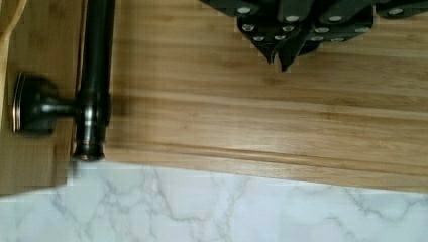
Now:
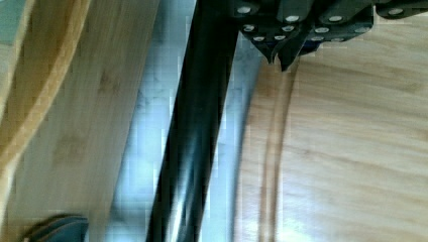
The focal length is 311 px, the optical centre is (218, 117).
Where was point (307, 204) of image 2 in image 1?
hidden
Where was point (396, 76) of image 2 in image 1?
out of view
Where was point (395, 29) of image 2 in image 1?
out of view
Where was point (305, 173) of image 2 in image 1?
hidden
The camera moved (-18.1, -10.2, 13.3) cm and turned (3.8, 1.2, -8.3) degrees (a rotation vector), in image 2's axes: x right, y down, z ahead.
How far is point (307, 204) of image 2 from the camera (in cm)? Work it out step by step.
In image 1: hidden, so can't triangulate
Depth ≈ 19.9 cm
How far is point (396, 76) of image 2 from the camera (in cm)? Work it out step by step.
In image 1: out of view, so can't triangulate
Depth ≈ 20.7 cm
